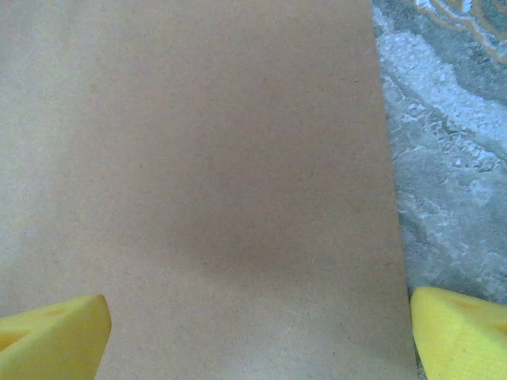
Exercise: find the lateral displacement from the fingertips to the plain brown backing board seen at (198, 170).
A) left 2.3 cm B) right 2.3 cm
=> A
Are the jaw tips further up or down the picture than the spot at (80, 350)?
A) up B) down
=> A
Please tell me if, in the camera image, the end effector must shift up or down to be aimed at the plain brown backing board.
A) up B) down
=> A
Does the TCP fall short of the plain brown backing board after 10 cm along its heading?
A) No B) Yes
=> A
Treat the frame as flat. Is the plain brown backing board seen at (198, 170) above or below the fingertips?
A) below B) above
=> B
